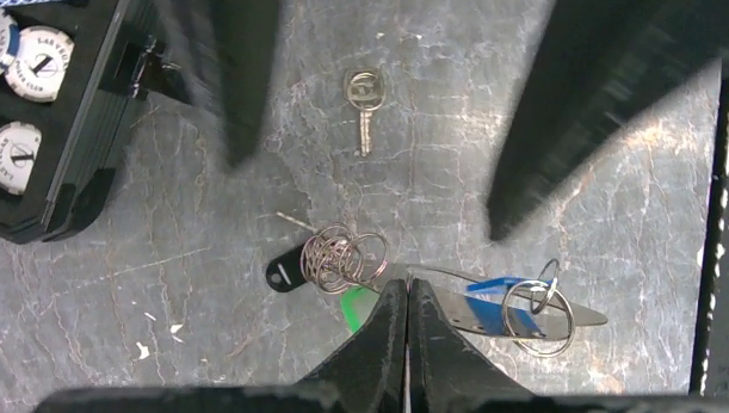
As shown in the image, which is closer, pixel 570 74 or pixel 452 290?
pixel 570 74

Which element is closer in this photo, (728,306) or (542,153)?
(542,153)

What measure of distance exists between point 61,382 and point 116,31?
218mm

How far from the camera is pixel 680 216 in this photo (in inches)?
12.16

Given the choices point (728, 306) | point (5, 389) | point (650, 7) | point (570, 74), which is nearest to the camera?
point (650, 7)

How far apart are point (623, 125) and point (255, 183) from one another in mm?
276

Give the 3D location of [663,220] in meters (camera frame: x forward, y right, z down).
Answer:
(0.310, 0.190, 0.008)

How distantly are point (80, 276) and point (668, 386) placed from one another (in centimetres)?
37.9

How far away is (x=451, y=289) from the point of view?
0.319 m

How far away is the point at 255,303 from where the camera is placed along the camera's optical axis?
327mm

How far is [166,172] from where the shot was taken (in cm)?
33.0

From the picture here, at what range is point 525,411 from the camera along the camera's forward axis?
0.031m

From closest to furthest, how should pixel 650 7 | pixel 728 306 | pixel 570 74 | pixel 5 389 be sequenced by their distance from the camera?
pixel 650 7 < pixel 570 74 < pixel 728 306 < pixel 5 389

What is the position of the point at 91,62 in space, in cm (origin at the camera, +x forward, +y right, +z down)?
(27.2, -13.5, -7.1)

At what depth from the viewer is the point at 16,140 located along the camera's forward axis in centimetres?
29.6

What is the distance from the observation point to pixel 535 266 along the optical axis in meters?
0.315

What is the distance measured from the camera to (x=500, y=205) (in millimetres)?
100

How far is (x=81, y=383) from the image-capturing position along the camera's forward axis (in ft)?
1.100

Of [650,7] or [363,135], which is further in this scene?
[363,135]

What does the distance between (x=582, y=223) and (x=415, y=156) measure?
0.372 feet

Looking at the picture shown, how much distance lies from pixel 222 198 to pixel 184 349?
3.83 inches

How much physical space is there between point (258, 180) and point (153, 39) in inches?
3.75

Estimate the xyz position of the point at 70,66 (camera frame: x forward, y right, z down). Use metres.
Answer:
(0.274, -0.145, -0.070)
